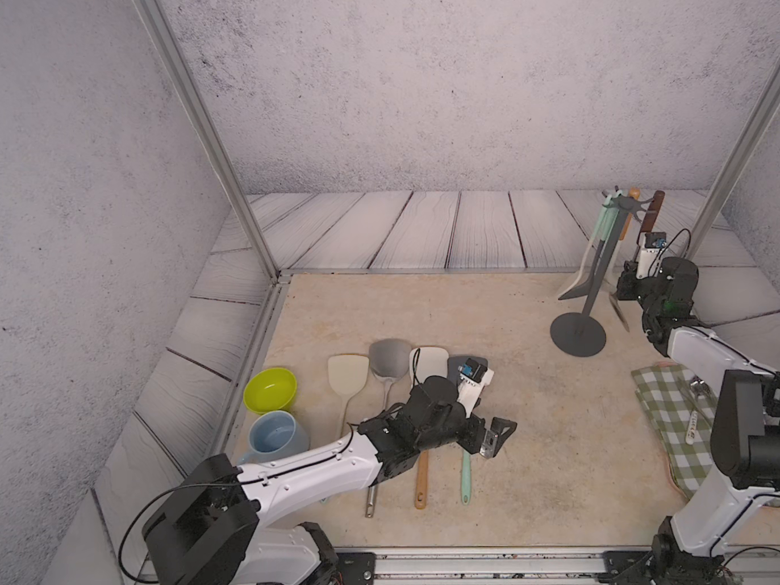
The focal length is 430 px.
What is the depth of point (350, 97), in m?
0.91
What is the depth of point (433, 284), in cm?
121.3
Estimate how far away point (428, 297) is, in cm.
117.1
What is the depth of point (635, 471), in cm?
87.0
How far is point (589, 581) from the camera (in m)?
0.75
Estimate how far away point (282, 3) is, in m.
0.78
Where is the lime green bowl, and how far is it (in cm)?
(270, 389), 97.8 cm
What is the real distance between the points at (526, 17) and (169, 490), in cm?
90.7
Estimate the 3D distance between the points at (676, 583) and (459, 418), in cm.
43.4
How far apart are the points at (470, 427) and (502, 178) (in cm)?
62.6
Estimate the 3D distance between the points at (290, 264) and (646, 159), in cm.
99.5
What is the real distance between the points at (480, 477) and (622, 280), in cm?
48.7
